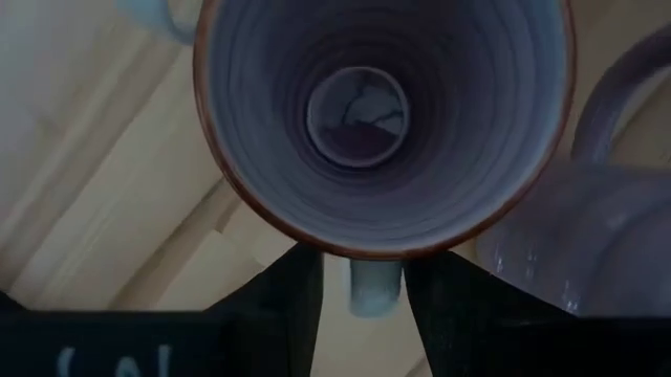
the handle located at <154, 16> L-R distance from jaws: Left: 10 centimetres.
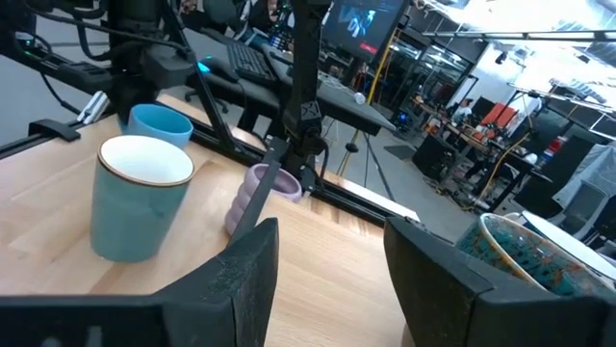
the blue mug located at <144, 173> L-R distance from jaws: Left: 17 centimetres.
